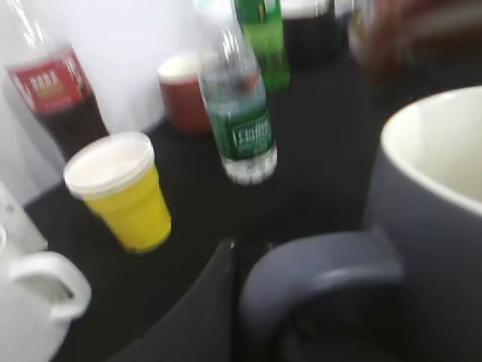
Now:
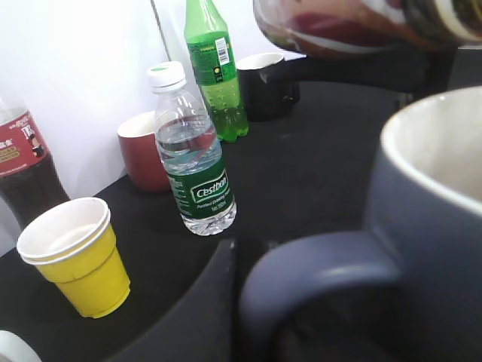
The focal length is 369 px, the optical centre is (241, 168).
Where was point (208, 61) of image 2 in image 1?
[251, 1]
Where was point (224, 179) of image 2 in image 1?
[266, 120]
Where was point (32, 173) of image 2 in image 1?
[76, 109]
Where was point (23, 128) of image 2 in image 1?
[67, 63]
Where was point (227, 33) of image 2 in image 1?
out of view
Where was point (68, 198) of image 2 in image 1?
[111, 134]
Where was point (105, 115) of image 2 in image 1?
[145, 56]
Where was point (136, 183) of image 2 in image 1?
[177, 128]
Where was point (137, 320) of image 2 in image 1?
[177, 254]
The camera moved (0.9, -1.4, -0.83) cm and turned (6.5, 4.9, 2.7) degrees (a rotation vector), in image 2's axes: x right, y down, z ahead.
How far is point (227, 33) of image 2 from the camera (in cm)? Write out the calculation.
In image 1: out of view, so can't triangulate
Depth by eye: about 50.1 cm
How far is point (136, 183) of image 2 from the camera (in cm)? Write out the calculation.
In image 1: (177, 128)
Lens distortion: small
Without the rotation = (177, 128) rotated by (-6.5, -4.9, -2.7) degrees = (143, 174)
Shift in y = 174 - 183 = -9 px, too small to triangulate
Depth by eye: about 46.2 cm
